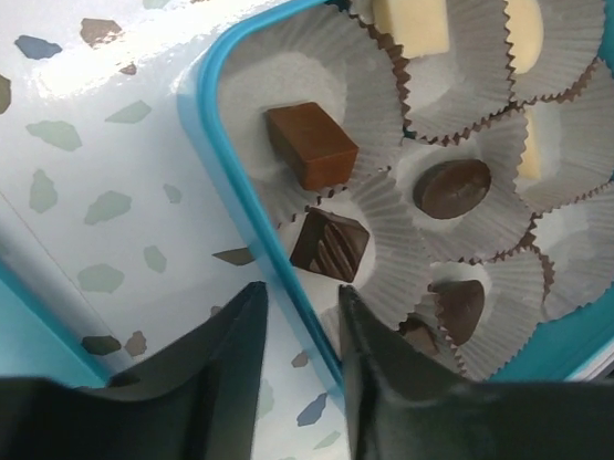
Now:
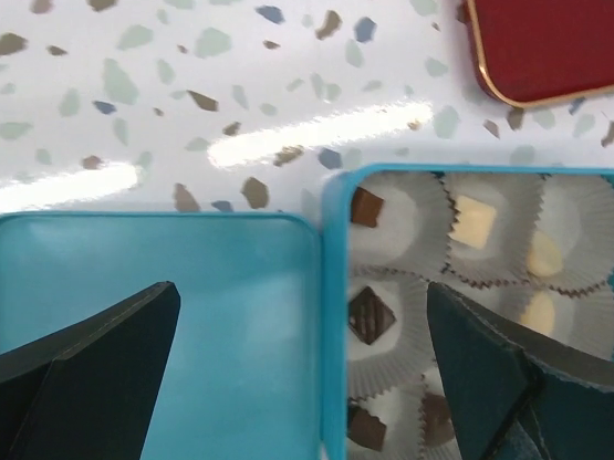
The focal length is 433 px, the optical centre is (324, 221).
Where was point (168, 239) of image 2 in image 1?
out of view
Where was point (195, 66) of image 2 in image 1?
out of view
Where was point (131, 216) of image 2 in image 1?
out of view
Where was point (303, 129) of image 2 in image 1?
out of view
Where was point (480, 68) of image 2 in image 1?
out of view
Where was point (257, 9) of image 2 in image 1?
out of view
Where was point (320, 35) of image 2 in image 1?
out of view
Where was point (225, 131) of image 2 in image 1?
out of view
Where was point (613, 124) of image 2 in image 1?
out of view
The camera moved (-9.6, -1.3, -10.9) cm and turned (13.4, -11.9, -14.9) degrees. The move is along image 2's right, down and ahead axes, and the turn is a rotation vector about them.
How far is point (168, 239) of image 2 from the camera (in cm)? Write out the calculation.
In image 1: out of view, so can't triangulate
Estimated depth ~ 24.8 cm
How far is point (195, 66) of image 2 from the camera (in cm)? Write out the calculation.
In image 1: out of view, so can't triangulate
Estimated depth ~ 24.5 cm
